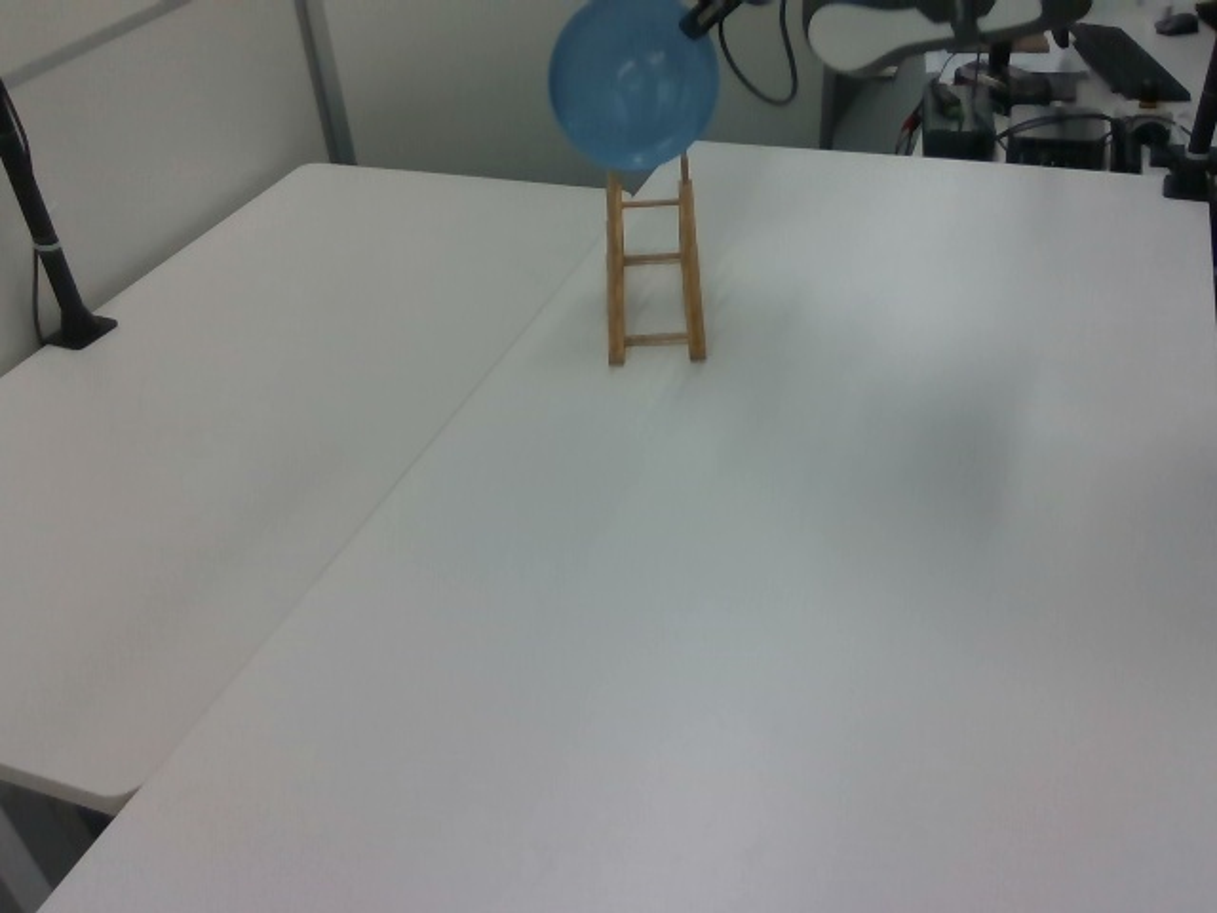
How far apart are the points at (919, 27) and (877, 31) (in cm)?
3.7
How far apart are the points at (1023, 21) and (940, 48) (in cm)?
7.7
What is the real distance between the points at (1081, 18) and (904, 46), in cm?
14.8
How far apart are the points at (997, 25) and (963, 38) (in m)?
0.032
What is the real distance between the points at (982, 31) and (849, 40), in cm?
11.7
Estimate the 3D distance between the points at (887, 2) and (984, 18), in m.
0.085
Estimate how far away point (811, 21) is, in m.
1.063
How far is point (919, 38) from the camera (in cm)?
102.0
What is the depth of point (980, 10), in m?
0.974
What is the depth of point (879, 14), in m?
1.019
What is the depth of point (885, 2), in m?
1.013
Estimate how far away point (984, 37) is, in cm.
99.3
